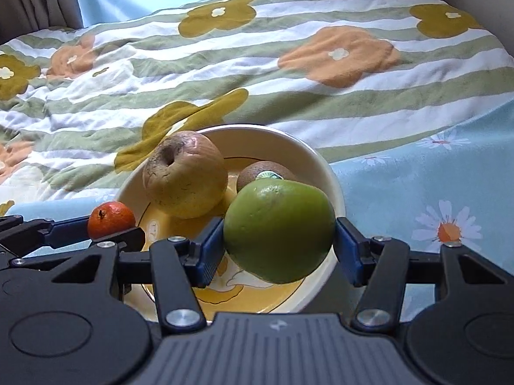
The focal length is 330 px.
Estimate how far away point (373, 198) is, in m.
0.272
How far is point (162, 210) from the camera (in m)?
0.248
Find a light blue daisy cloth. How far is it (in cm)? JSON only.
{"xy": [501, 182], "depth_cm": 25.6}
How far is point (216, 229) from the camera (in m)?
0.124
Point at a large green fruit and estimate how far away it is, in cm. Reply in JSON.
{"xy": [278, 224], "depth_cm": 11.8}
